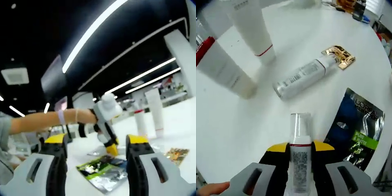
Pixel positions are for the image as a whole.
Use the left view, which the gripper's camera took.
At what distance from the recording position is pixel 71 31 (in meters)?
1.618

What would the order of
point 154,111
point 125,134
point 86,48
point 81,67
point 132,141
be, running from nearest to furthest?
point 132,141 → point 154,111 → point 125,134 → point 86,48 → point 81,67

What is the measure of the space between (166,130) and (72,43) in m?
2.621

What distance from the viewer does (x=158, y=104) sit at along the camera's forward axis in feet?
0.840

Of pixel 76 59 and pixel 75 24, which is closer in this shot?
pixel 75 24

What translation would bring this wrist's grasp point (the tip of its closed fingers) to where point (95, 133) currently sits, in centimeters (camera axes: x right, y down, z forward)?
(-2.9, 25.6, 59.4)

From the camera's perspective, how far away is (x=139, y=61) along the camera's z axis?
3318 mm

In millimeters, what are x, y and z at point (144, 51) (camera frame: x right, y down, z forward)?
(1784, -1778, 2645)

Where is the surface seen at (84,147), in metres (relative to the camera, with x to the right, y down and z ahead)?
(-0.070, 0.261, 0.405)

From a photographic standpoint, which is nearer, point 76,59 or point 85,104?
point 76,59

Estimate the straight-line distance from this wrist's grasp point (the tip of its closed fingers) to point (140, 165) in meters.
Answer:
0.087

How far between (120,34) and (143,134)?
261.9 centimetres

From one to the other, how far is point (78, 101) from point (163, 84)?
5123mm

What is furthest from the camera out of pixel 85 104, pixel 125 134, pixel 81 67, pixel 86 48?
pixel 85 104

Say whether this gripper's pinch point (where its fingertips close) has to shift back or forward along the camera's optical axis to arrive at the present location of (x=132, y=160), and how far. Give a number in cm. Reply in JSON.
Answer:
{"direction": "back", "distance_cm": 7.2}

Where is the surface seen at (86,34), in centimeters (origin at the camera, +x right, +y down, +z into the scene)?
(-25.1, -139.0, 153.4)

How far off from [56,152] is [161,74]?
557.0 centimetres

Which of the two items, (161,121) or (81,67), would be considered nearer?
(161,121)

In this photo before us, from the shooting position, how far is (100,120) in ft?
0.814

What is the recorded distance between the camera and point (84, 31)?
1726 mm

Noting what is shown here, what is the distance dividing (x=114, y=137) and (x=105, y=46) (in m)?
2.781

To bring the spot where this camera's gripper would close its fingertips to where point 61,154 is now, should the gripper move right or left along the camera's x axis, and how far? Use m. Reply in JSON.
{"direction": "left", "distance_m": 0.044}

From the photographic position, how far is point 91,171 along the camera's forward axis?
17.1 cm

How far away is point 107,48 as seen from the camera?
2526 millimetres

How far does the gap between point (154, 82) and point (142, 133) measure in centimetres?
524.1

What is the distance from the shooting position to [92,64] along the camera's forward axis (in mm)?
3225

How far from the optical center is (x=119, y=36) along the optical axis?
201.5 cm
